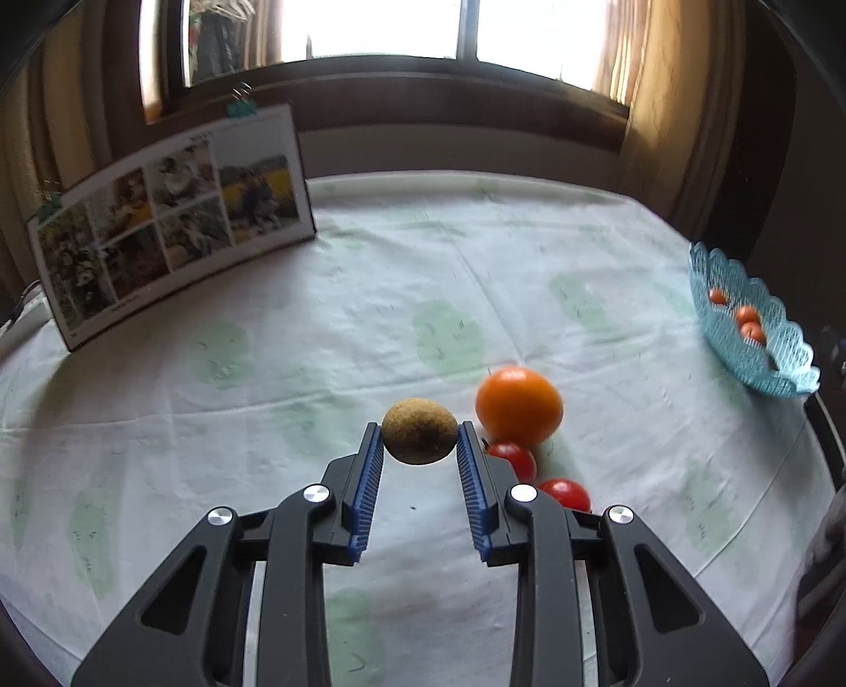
**In this image, is the kiwi near column 418, row 430 narrower than 53mm?**
yes

**How far from the orange near column 518, row 406 is the kiwi near column 418, row 430? Use mm.**
54mm

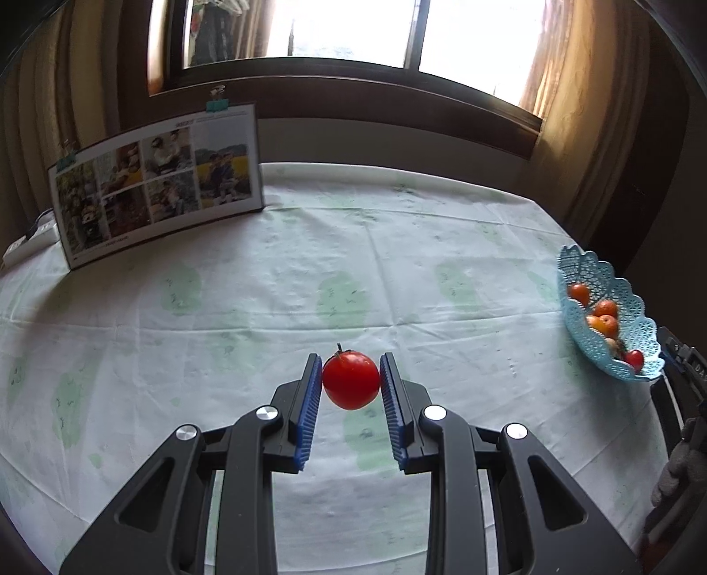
**In this image, is the red tomato near column 349, row 376 narrower than 60mm?**
yes

**How far from the green-patterned white cloth near column 188, row 326 is the red tomato near column 349, row 376? Use mm.**
155mm

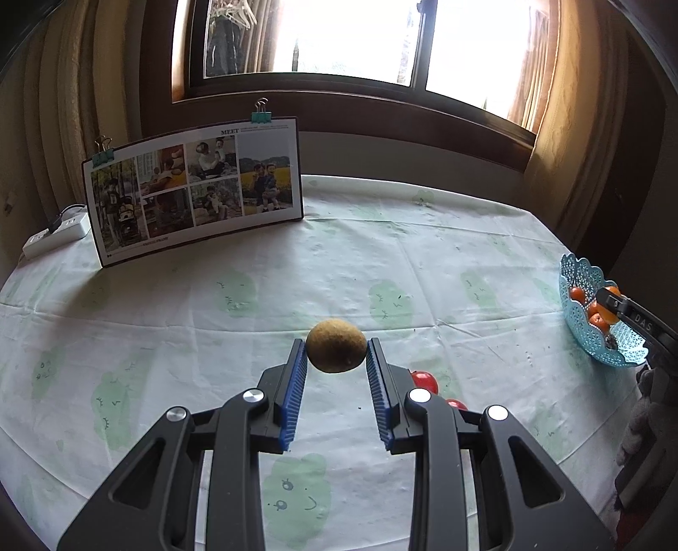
**How far from the red tomato near column 424, row 379 is the kiwi near column 335, row 345? Use mm.**
94mm

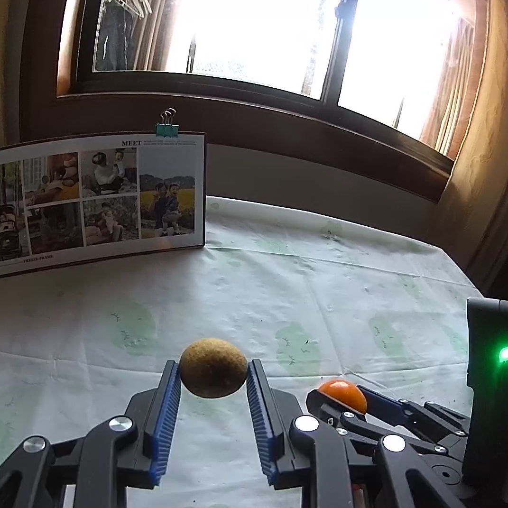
**How far from the orange near column 341, row 391 is the kiwi near column 212, row 367? Use mm.**
130mm

